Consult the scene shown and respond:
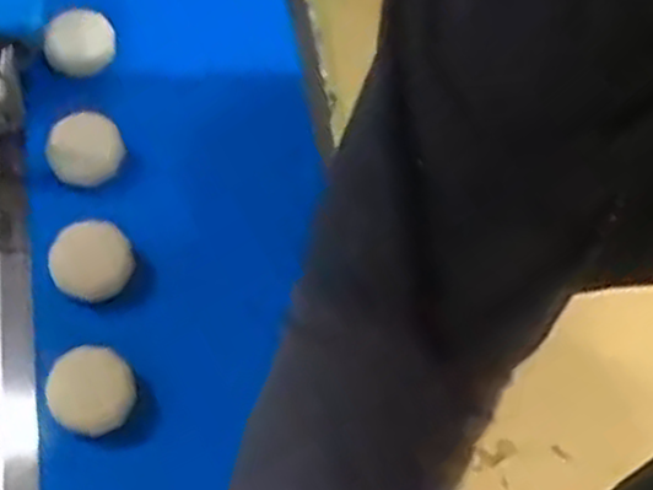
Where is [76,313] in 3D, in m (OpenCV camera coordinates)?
(-0.153, 0.042, 0.571)

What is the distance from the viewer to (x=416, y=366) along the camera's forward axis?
0.381m

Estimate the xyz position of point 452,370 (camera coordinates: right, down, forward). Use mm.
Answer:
(46, 48, 388)

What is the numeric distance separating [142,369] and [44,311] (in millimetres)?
71

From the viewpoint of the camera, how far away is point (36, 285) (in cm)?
57.3

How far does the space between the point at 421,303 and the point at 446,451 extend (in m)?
0.058

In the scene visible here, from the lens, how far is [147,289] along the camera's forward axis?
605 mm

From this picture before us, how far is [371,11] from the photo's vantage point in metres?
1.299

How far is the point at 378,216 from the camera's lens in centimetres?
36.9

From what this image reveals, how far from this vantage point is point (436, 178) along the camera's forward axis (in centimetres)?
37.5

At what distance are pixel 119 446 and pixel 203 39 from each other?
477 millimetres

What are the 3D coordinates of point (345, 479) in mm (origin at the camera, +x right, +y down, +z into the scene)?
(6, 89, 372)

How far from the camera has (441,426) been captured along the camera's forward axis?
0.386m

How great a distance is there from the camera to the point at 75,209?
59.7 centimetres

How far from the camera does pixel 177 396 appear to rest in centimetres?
58.2
